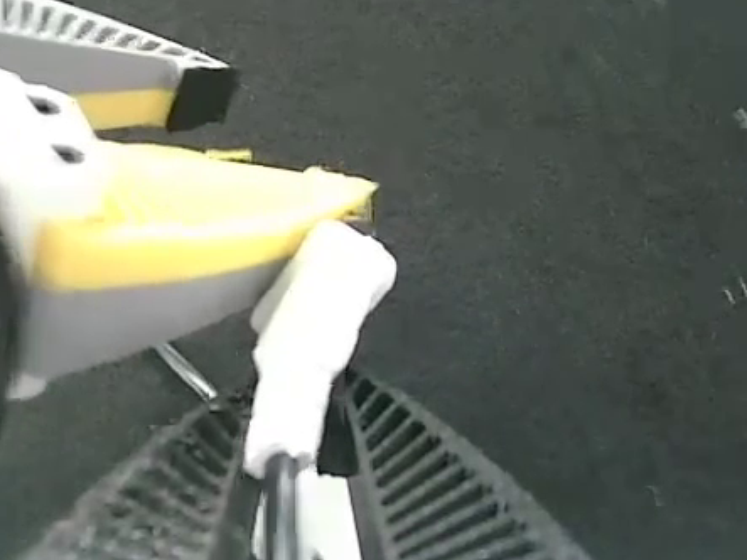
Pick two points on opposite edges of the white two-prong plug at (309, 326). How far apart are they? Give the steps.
Physical size ≈ 3.7 cm
Edges: (246, 469), (354, 229)
Size in pixels = √((354 − 246)² + (469 − 229)²) = 263 px
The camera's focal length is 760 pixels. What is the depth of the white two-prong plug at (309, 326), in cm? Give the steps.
Depth = focal length × physical size / size in pixels = 760 × 3.7 / 263 = 10.7 cm
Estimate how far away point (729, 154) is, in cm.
24.0
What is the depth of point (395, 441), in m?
0.105
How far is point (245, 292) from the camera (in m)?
0.109
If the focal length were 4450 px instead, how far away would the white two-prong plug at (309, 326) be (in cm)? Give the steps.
Depth = focal length × physical size / size in pixels = 4450 × 3.7 / 263 = 62.6 cm
